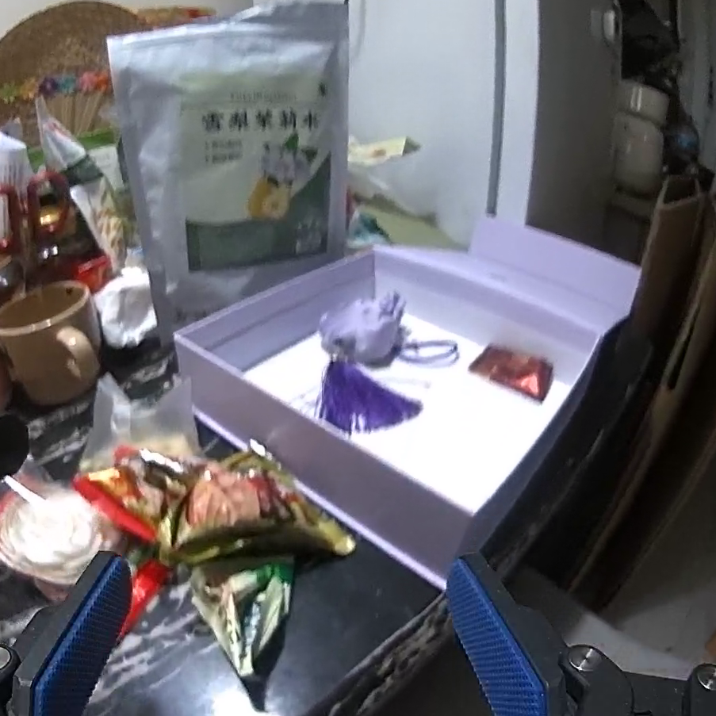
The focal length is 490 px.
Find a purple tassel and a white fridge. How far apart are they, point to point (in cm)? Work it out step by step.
Purple tassel: at (354, 402), depth ~ 33.3 cm
White fridge: at (487, 40), depth ~ 40.8 cm
Difference across the image ~ 47.3 cm
Depth difference = 40.8 - 33.3 = 7.5 cm
Distance = sqrt(difference across the image**2 + depth difference**2) = sqrt(47.3**2 + 7.5**2) = 47.9 cm
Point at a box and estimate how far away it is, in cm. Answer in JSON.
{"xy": [411, 495], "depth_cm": 21.5}
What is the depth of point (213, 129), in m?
0.316
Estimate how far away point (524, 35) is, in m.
0.372
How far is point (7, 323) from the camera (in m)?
0.351
